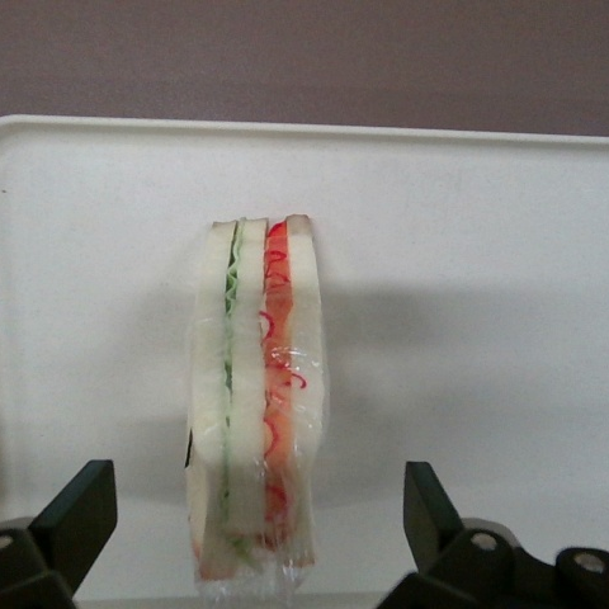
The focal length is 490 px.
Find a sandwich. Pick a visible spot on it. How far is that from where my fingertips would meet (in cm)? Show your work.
Where the fingertips would meet: pixel (263, 468), depth ≈ 16.3 cm
Sandwich: pixel (256, 400), depth ≈ 17.0 cm
Forward = object depth - fingertip depth = 17.0 - 16.3 = 0.7 cm
Right of the fingertips ≈ -0.3 cm
Down from the fingertips ≈ -2.2 cm
Distance = √(forward² + right² + down²) = √(0.7² + (-0.3)² + (-2.2)²) = 2.3 cm
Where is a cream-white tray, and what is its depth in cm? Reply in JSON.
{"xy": [500, 254], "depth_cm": 24.3}
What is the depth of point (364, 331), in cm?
24.6
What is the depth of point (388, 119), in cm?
22.9
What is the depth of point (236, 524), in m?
0.158
